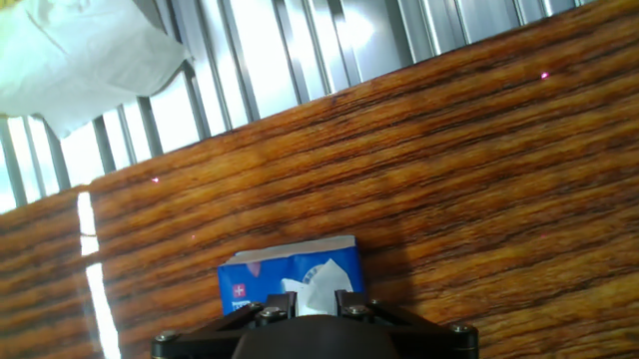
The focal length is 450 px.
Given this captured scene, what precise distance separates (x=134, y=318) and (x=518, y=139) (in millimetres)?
314

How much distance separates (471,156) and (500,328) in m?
0.12

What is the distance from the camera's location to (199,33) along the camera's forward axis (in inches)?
13.50

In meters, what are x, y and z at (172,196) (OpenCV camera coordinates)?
(-0.114, 0.016, 0.344)

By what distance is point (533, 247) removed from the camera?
31.5 cm

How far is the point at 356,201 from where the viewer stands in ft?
1.08

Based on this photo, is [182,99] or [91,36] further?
[182,99]

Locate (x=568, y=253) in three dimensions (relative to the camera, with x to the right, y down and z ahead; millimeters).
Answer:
(170, 54, 313)

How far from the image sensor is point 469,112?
0.32 m

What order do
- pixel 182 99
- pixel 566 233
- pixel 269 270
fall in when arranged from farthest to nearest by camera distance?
pixel 182 99 → pixel 566 233 → pixel 269 270

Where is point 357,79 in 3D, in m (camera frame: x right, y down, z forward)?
(0.026, -0.070, 0.329)

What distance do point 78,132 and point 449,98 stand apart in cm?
28.3

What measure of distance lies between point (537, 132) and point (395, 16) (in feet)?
0.42

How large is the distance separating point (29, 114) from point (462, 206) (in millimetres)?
320

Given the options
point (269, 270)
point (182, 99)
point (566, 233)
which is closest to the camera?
point (269, 270)

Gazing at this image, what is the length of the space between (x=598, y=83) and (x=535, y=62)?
0.04 meters

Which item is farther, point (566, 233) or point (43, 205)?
point (43, 205)

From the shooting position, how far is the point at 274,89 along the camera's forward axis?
33.7cm

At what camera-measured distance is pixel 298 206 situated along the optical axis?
1.093 feet

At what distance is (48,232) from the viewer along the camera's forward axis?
355mm

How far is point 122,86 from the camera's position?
0.33 m

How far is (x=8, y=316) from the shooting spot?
0.36 m

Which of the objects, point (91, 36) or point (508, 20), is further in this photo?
point (508, 20)
